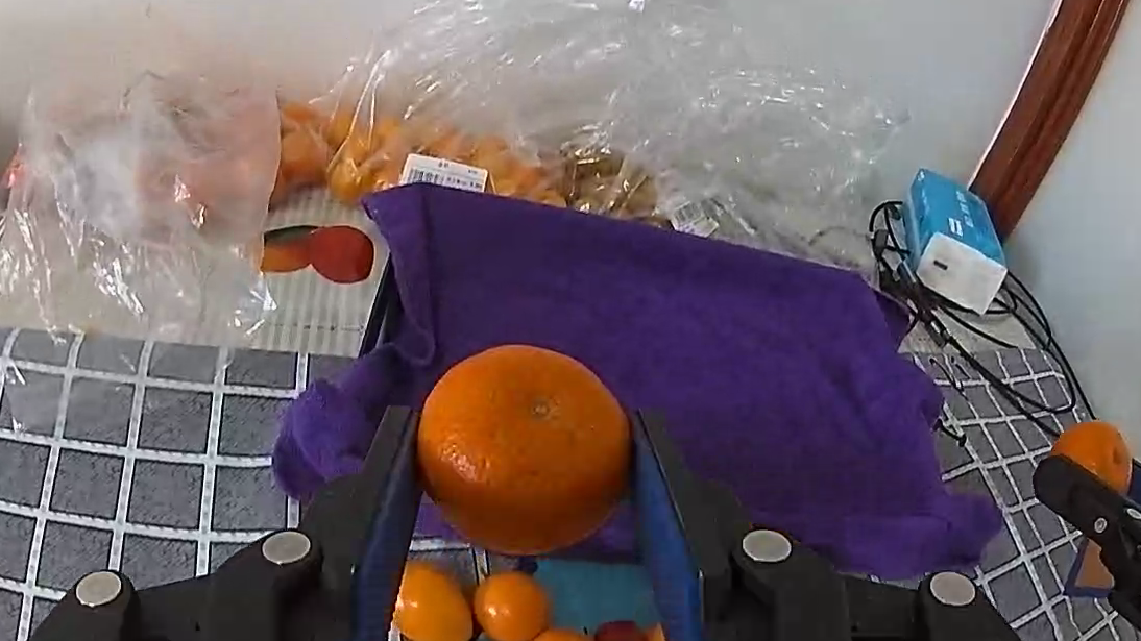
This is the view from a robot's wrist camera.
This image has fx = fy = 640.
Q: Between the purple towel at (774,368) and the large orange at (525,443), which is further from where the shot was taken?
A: The purple towel
